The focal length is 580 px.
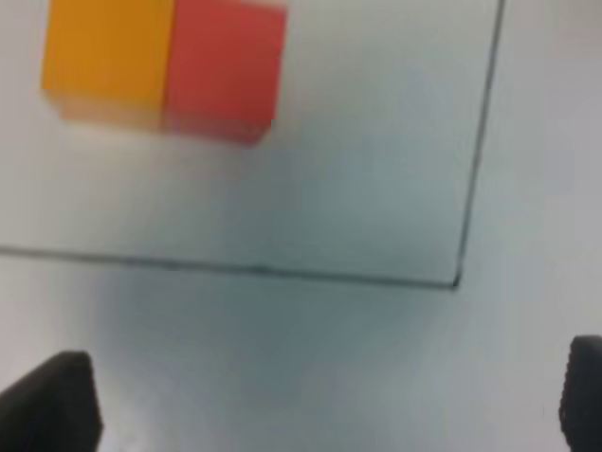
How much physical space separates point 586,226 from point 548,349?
6.1 cm

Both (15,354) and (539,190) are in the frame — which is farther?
(539,190)

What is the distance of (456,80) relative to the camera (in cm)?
26.2

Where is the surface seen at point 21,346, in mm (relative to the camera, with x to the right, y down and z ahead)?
(-105, 45, 220)

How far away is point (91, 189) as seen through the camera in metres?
0.226

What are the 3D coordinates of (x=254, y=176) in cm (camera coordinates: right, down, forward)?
(-1.9, -2.1, 24.1)

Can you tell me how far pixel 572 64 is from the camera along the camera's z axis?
0.905 feet

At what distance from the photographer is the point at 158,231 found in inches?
9.12

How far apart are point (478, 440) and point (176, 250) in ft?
0.521

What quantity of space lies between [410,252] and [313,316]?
52mm

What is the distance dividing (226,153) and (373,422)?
131mm

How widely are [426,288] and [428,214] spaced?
0.109ft

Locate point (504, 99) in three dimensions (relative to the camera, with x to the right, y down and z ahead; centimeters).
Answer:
(9.4, -5.8, 26.8)

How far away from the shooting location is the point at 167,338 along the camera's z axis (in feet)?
0.763

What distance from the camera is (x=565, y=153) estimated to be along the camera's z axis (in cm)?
27.5

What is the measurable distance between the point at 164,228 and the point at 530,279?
0.167 m

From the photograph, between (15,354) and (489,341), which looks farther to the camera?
(489,341)

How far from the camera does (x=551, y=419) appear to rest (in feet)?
0.889

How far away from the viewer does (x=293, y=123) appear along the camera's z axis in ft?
0.804

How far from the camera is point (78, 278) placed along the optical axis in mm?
225
